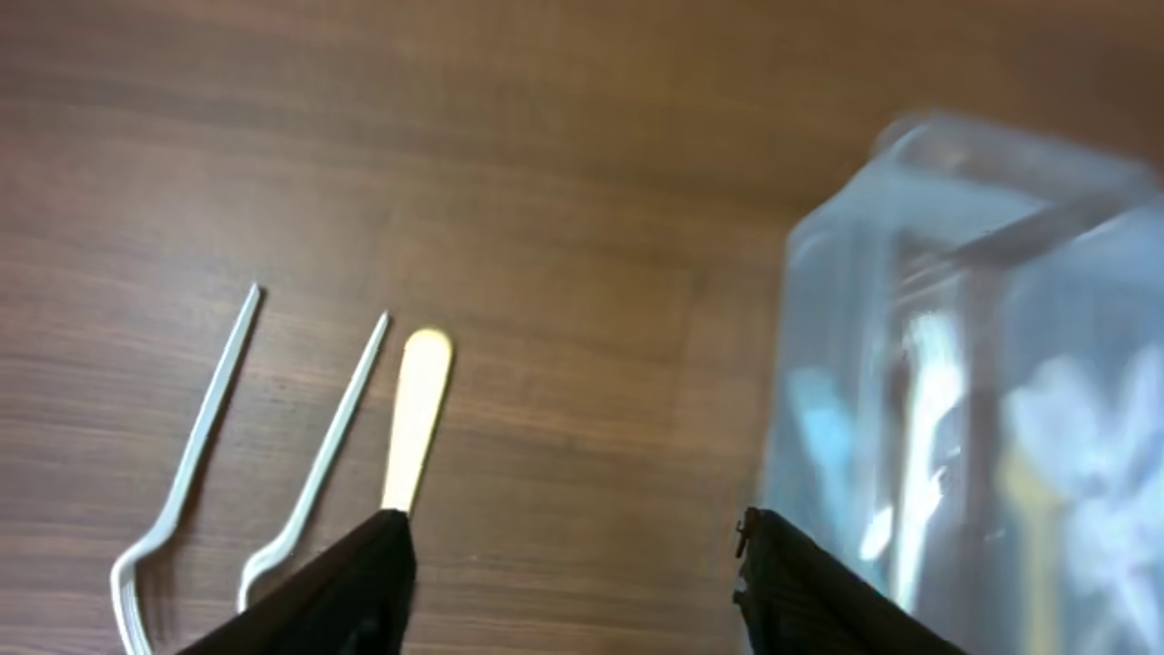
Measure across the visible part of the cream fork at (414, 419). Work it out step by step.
True span: about 2.3 cm
Endpoints: (391, 414), (437, 424)
Span in the image = sqrt((437 - 391)^2 + (424 - 414)^2) = 47 px
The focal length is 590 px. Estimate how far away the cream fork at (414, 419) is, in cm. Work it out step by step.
Depth = focal length * true span / span in the image = 590 * 2.3 / 47 = 28.9 cm
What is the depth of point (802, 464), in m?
0.315
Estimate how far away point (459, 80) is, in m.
0.323
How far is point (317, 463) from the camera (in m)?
0.277
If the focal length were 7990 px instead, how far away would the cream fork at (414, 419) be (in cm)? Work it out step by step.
Depth = focal length * true span / span in the image = 7990 * 2.3 / 47 = 391.0 cm
